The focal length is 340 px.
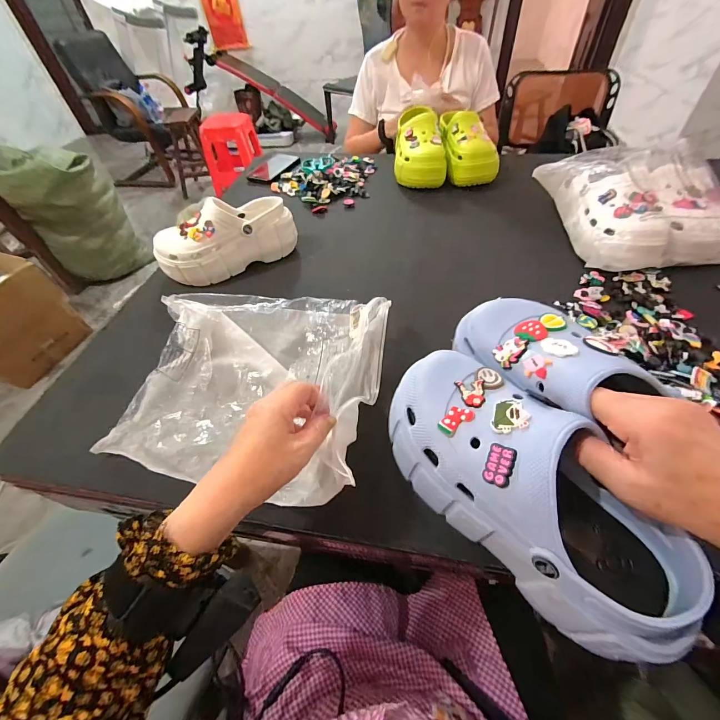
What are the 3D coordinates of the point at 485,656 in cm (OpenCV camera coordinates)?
(16.6, 39.1, 44.7)

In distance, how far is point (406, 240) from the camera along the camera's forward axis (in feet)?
2.19

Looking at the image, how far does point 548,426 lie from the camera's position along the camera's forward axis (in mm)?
233

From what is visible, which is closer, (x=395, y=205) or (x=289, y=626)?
(x=289, y=626)

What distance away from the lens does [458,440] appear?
256 millimetres

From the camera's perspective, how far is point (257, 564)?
39.46 inches

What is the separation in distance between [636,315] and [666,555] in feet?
1.28

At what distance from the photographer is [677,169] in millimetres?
568

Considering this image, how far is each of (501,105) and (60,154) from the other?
218.5cm

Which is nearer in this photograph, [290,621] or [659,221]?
[290,621]

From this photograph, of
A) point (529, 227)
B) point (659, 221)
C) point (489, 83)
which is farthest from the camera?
point (489, 83)

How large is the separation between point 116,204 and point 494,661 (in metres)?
2.55

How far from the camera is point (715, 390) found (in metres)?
0.41

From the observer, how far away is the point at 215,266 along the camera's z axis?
1.970 ft

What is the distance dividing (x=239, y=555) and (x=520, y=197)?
1.20 metres

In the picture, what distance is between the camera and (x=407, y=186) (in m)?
0.84

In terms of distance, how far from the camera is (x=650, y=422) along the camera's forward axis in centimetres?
20.7

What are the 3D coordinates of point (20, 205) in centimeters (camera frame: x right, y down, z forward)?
(-144.8, -65.8, 144.8)

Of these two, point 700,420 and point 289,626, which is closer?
point 700,420

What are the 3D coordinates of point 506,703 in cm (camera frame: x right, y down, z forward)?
(17.6, 41.3, 40.8)

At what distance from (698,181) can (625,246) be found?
203mm

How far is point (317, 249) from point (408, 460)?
50.8 cm

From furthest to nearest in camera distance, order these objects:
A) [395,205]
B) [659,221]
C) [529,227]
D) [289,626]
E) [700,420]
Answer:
1. [395,205]
2. [529,227]
3. [659,221]
4. [289,626]
5. [700,420]
